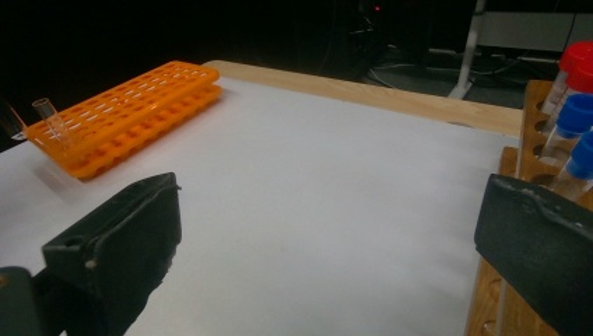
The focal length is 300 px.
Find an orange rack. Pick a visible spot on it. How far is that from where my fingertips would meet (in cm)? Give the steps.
Where the fingertips would meet: at (319, 190), depth: about 11.2 cm
Orange rack: at (126, 116), depth: about 39.0 cm
Forward = object depth - fingertip depth = 39.0 - 11.2 = 27.8 cm
Right of the fingertips: about -22.7 cm
Down from the fingertips: about -7.5 cm
Total distance = sqrt(forward^2 + right^2 + down^2) = sqrt(27.8^2 + (-22.7)^2 + (-7.5)^2) = 36.7 cm
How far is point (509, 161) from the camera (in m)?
0.281
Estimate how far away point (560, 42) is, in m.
1.268
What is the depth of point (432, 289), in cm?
21.6
